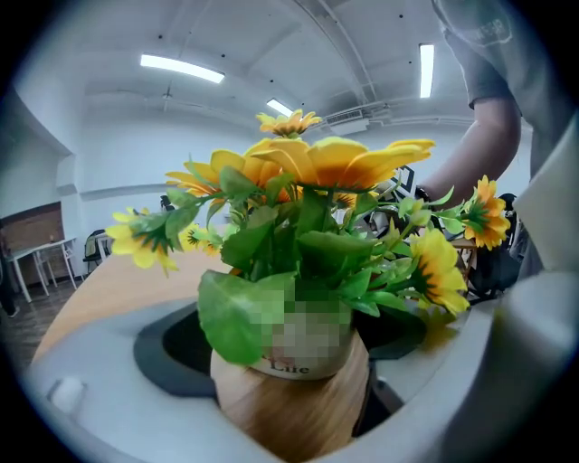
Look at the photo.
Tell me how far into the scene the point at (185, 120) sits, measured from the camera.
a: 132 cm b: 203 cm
b
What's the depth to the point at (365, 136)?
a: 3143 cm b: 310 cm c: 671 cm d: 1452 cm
b
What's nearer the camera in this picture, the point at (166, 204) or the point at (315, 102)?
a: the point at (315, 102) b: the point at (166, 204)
b
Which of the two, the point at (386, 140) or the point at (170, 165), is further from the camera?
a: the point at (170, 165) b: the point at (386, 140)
b
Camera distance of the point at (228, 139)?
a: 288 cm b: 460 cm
a
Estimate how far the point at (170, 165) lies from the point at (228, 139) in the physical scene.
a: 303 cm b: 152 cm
b
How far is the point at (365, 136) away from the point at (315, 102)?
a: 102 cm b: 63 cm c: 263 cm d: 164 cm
d
